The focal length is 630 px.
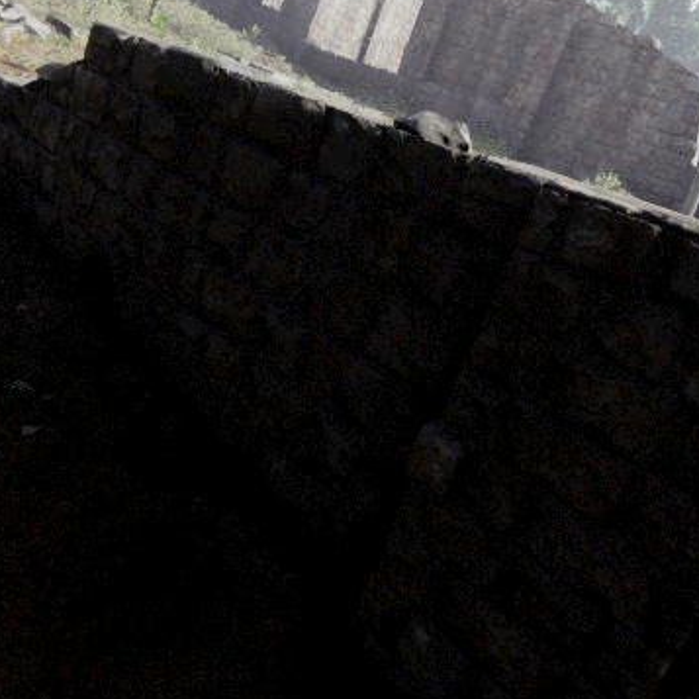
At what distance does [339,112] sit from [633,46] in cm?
2102

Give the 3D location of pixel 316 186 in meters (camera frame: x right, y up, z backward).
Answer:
(-0.23, 1.11, -4.13)

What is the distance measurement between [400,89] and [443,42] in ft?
8.21

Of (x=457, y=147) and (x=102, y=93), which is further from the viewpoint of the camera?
(x=102, y=93)

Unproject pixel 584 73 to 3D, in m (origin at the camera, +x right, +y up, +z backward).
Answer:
(8.25, 9.78, -21.44)

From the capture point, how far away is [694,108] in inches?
784

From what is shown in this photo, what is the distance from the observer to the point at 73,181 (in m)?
5.72

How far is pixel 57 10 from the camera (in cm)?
1433

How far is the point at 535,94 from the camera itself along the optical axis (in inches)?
869

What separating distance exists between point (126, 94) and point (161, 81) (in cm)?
52

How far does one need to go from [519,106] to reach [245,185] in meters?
20.7

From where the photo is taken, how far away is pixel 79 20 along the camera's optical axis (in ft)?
46.8

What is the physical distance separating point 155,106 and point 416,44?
74.0ft

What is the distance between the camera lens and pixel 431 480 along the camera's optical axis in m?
3.44

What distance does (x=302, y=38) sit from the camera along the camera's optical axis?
26.5 metres

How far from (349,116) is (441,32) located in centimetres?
2319

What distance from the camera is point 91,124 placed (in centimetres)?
549

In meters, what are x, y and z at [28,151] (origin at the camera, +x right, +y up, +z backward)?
(-3.41, 2.08, -6.14)

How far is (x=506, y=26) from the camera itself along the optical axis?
22.6 m
